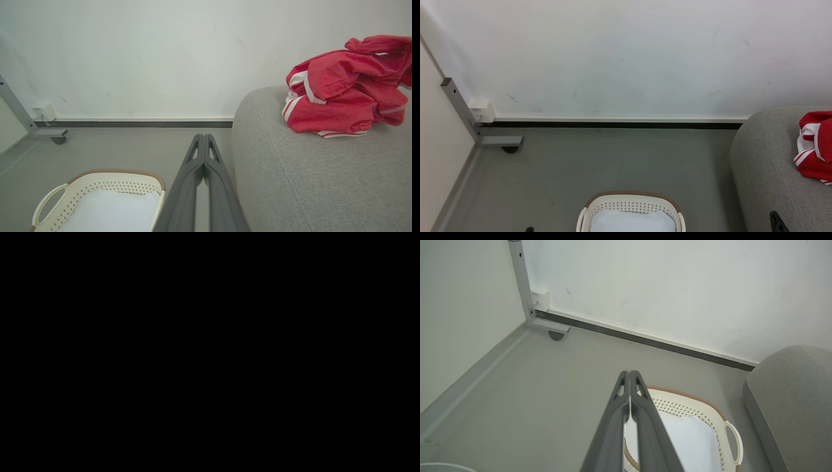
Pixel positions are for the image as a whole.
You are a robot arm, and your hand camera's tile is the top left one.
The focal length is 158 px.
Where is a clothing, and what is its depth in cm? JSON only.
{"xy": [340, 93], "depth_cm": 23.7}
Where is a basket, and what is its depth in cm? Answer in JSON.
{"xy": [113, 180], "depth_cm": 49.3}
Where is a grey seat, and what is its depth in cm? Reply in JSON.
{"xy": [305, 180], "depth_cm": 22.3}
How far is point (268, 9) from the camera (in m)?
0.553
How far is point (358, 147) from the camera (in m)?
0.235
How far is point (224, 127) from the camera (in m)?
0.875
